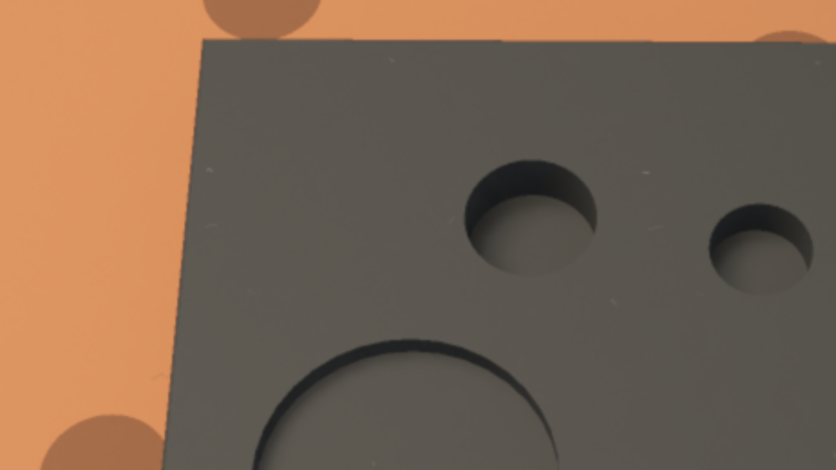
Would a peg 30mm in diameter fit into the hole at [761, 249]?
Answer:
no
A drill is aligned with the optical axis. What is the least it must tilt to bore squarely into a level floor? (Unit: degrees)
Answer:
29
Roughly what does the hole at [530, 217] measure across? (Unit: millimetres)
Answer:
19
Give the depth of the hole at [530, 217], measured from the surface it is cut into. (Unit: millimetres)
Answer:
10
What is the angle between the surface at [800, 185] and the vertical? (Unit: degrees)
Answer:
90
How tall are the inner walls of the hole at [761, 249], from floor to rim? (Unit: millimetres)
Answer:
8
